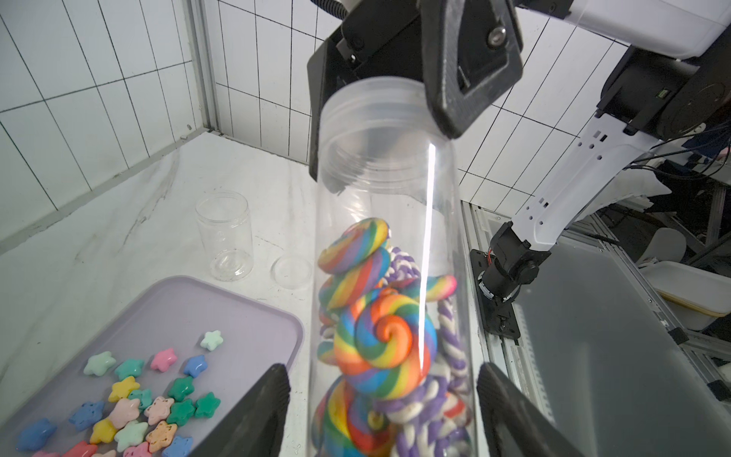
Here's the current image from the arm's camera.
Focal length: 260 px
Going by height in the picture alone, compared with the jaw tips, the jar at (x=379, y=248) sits higher.
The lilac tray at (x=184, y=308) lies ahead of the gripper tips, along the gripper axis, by 20.2 centimeters.
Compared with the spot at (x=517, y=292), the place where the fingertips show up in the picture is lower.
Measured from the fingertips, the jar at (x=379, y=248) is 5.0 centimeters away.
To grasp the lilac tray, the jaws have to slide left.
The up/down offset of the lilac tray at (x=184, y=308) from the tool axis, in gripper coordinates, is 15.7 centimeters down.
